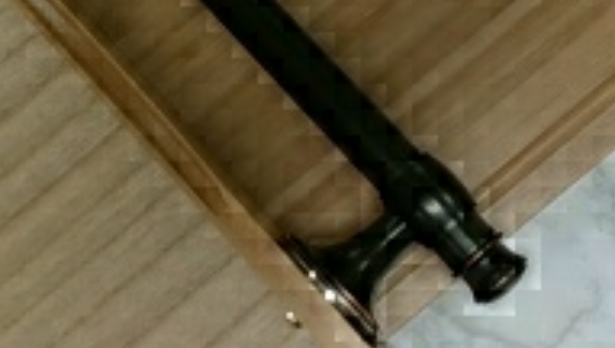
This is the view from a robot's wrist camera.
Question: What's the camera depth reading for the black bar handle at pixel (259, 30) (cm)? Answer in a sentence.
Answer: The black bar handle at pixel (259, 30) sits about 38.1 centimeters away.

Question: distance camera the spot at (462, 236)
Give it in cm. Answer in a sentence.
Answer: Its depth is about 36.2 centimeters.

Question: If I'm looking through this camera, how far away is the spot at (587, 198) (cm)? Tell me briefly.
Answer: 42.9 centimeters or so.

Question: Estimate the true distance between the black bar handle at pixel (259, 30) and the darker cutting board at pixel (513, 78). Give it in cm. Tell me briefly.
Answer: roughly 11.8 centimeters

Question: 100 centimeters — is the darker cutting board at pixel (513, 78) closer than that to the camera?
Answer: yes

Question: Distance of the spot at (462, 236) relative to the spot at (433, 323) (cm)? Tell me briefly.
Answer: ~8.2 centimeters

